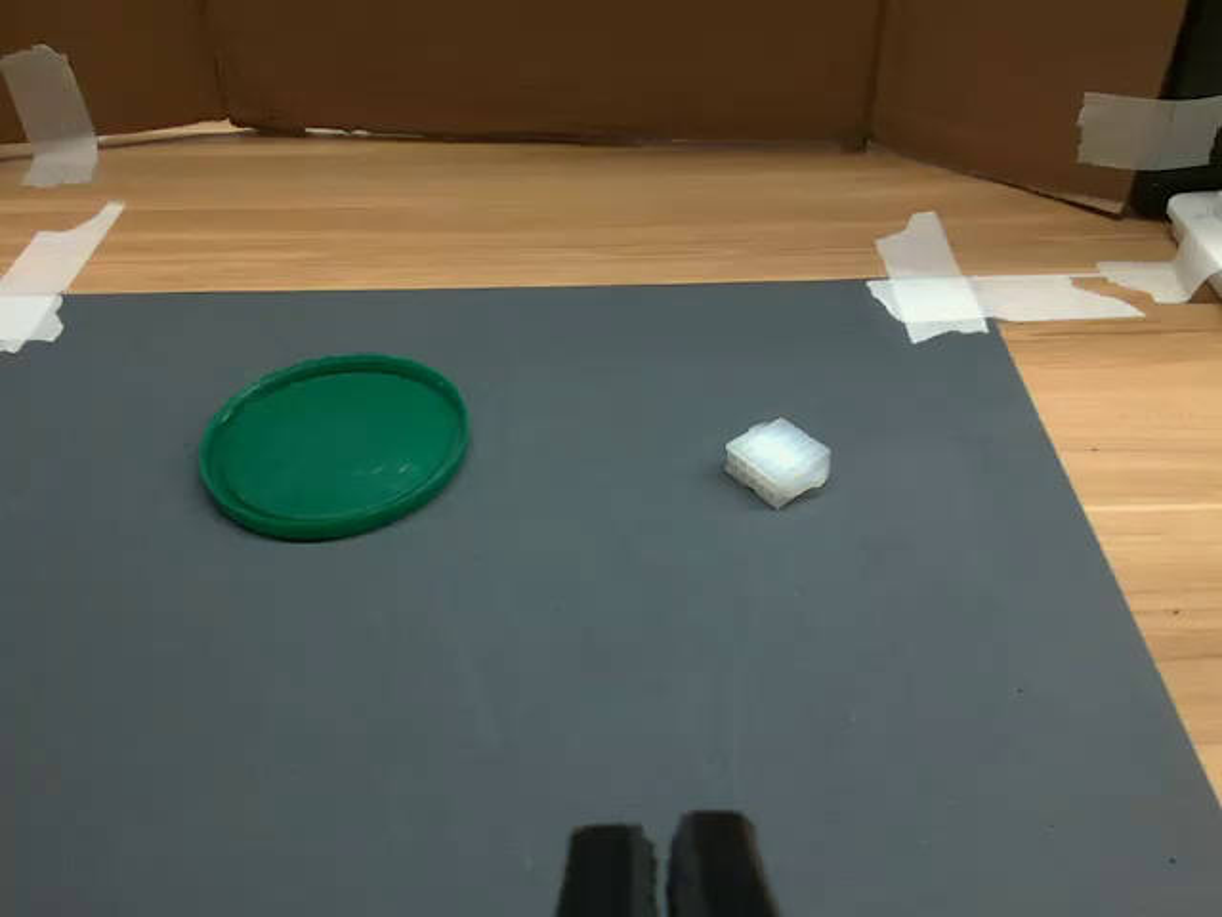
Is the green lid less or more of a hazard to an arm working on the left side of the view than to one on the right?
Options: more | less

more

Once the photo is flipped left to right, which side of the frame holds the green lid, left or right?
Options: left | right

right

